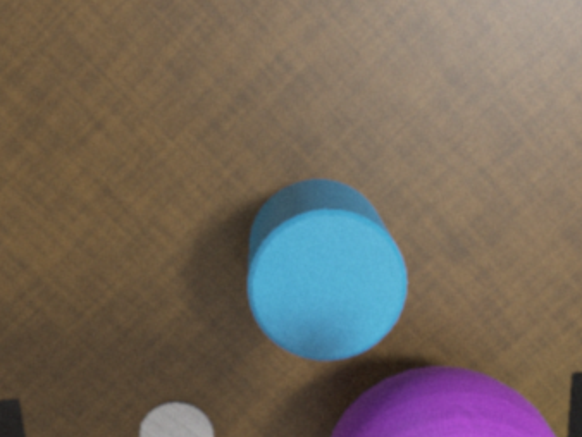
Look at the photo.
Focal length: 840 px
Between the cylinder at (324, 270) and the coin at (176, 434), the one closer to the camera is the cylinder.
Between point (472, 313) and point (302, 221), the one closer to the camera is point (302, 221).
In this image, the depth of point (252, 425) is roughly 25.3 centimetres.
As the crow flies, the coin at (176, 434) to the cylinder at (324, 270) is 8.4 centimetres.
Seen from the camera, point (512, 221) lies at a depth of 24.1 centimetres.
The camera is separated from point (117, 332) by 24.4 centimetres.
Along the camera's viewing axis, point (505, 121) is 23.4 centimetres out.
